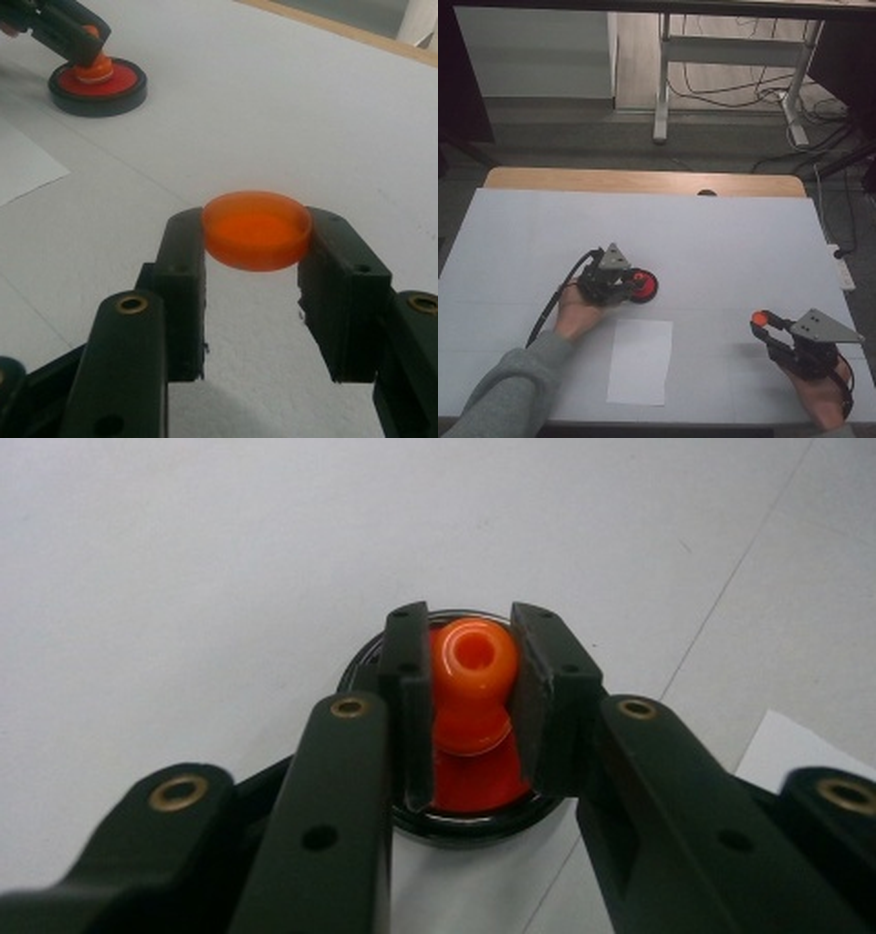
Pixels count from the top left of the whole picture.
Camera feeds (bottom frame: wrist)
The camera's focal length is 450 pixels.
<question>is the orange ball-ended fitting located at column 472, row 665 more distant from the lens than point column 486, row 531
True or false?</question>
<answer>false</answer>
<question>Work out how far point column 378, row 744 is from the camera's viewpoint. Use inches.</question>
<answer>2.6 inches</answer>
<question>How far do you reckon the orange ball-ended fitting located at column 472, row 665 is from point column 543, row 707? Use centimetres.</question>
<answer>2.4 centimetres</answer>
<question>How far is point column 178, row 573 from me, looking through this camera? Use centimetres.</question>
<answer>15.9 centimetres</answer>
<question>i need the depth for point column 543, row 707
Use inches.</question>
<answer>3.2 inches</answer>
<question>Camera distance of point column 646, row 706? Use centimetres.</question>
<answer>7.4 centimetres</answer>
